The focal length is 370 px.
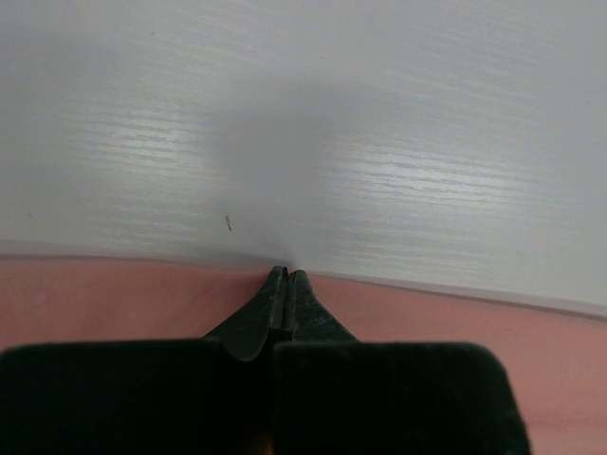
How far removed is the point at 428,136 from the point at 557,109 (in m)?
0.058

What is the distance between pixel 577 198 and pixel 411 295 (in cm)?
8.7

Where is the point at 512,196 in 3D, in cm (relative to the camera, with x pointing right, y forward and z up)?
(8.9, 15.9, 1.6)

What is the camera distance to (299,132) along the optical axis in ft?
0.454

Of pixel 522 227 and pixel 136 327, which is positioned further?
pixel 522 227

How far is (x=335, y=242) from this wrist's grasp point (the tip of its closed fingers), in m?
0.022

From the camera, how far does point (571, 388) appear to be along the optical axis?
17.7 centimetres

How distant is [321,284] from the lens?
0.499ft

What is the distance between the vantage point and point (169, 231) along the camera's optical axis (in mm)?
139

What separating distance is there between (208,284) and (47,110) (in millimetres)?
81

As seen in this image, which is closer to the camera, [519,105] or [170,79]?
[170,79]

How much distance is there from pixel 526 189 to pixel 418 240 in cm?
5.3

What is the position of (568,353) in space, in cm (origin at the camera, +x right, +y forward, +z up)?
(12.5, 17.5, -5.7)

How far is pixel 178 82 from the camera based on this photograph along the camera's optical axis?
0.421ft

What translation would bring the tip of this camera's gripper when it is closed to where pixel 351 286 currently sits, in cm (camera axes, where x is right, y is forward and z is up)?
(2.5, 0.5, -0.6)

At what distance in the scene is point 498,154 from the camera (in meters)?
0.153

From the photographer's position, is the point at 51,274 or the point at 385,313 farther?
the point at 385,313

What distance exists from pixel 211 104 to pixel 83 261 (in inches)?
2.86

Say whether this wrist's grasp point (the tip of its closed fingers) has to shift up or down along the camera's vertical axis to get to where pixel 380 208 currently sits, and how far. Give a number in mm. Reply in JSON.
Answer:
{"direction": "up", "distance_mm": 26}

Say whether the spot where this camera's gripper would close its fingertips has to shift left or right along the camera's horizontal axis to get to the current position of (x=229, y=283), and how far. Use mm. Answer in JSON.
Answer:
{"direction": "left", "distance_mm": 24}

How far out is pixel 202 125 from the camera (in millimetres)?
133

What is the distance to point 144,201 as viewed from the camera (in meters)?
0.135

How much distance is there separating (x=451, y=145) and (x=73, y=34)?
5.56 inches

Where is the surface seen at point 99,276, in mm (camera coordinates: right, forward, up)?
(-71, 127, -15)

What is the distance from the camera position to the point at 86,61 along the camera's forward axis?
0.123 m
